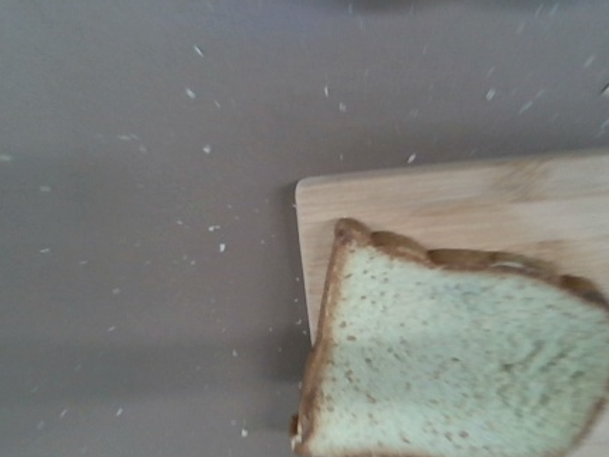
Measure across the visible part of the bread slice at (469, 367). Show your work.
True size ≈ 14.0 cm
Opposite edges: (318, 335), (607, 397)
Size in pixels = sqrt((607 - 318)^2 + (397 - 335)^2) = 296 px
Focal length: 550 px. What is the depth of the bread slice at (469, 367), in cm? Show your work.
Distance from the camera = focal length * true size / size in pixels = 550 * 14.0 / 296 = 26.0 cm
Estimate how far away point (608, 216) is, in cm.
23.9
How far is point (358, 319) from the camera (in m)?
0.239
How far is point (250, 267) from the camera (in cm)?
25.9
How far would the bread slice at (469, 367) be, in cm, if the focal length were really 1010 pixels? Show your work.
Distance from the camera = focal length * true size / size in pixels = 1010 * 14.0 / 296 = 47.8 cm
